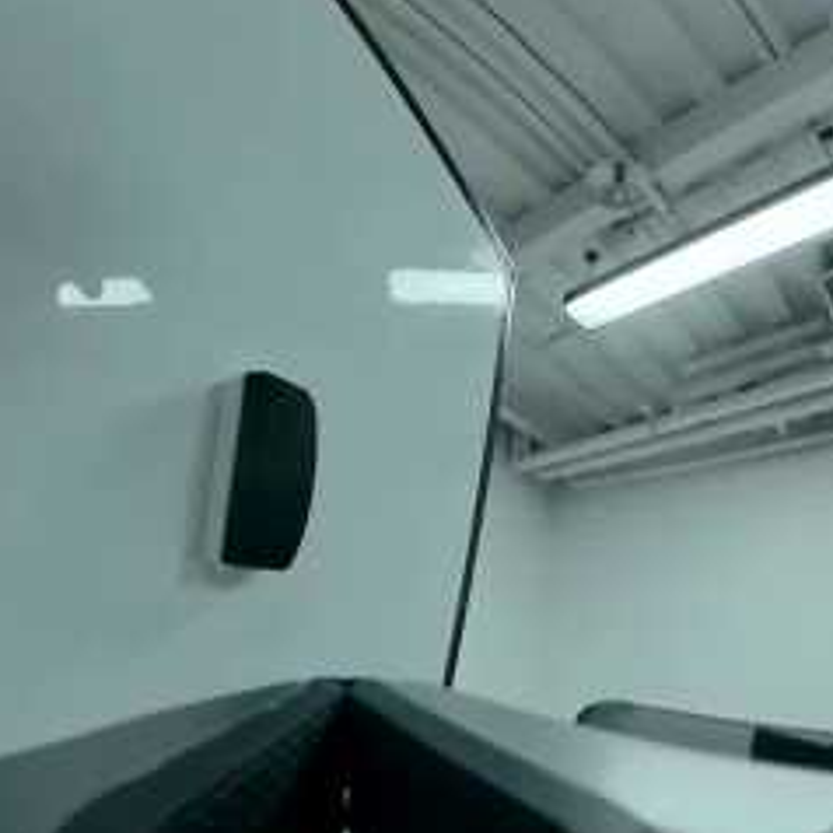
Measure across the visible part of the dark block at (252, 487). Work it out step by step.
True size ~ 11.6 cm
Opposite edges: (242, 572), (267, 371)
Size in pixels = sqrt((267 - 242)**2 + (572 - 371)**2) = 203 px
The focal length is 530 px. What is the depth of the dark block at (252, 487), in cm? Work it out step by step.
Distance = focal length * true size / size in pixels = 530 * 11.6 / 203 = 30.3 cm
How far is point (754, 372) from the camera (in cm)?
209.0
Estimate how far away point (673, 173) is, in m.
1.414
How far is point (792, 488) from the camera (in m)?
2.125
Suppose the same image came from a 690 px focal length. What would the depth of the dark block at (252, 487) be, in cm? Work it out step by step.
Distance = focal length * true size / size in pixels = 690 * 11.6 / 203 = 39.4 cm
